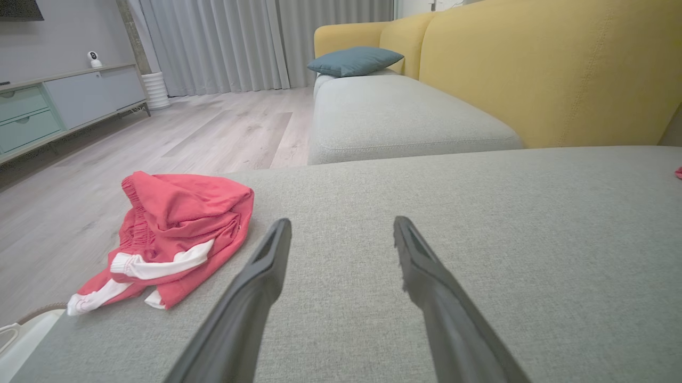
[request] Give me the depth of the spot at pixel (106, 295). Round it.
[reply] 0.2 m.
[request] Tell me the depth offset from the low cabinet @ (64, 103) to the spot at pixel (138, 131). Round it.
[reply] 0.5 m.
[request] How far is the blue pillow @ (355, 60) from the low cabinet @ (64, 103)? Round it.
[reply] 2.0 m.
